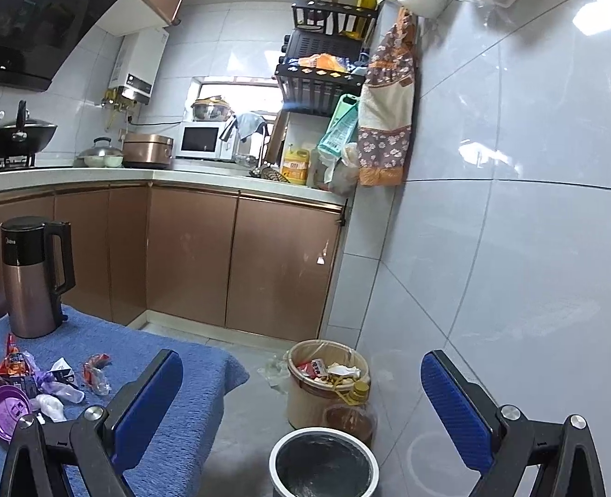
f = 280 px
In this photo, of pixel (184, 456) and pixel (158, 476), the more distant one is pixel (184, 456).
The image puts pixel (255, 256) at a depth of 1.2 metres.
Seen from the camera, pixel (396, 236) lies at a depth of 0.9 metres.
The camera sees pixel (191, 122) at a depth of 1.6 metres.
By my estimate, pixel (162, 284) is 1.3 metres from the camera.
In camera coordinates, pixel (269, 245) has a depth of 1.2 metres.
